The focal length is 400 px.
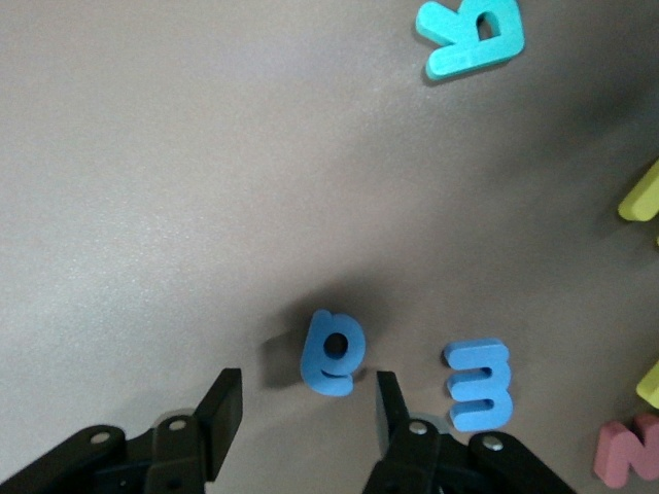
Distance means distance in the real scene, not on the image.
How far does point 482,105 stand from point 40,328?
204 millimetres

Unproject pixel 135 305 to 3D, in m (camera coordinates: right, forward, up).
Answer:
(-0.083, 0.167, -0.023)

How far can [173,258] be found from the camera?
0.163m

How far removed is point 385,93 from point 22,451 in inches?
8.70

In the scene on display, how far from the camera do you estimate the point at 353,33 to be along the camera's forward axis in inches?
5.84

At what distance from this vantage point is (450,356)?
16.0 cm

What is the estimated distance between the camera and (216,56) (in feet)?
0.495

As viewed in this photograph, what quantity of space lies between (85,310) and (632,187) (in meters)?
0.227

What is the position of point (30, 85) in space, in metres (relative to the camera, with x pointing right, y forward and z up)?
(-0.118, 0.155, 0.065)

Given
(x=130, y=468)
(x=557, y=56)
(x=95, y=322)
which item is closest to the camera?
(x=130, y=468)

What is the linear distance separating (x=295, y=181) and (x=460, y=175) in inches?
2.55

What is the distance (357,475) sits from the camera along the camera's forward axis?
0.576 feet

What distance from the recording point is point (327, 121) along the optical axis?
153mm

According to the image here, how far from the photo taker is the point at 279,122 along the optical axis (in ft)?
0.505

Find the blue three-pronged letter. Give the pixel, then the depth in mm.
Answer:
(479,383), 160 mm

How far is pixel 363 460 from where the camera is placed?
0.174 meters

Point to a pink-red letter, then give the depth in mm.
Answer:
[628, 453], 162 mm

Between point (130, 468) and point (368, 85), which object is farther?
point (368, 85)

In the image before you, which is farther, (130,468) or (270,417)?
(270,417)
